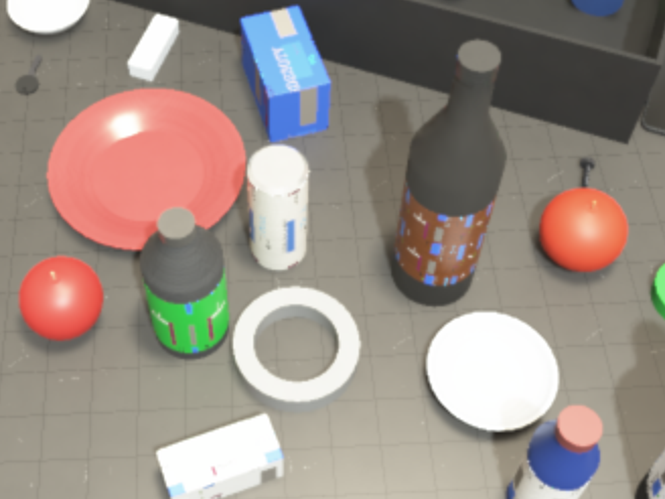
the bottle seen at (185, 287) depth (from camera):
85.9 centimetres.
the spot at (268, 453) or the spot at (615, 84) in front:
The spot at (268, 453).
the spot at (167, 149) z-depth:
108.2 centimetres.
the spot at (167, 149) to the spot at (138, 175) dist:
4.3 centimetres.
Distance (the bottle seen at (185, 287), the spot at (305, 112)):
28.5 centimetres.
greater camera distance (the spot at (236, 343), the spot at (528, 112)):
The spot at (528, 112).
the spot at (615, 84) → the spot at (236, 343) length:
43.9 centimetres.
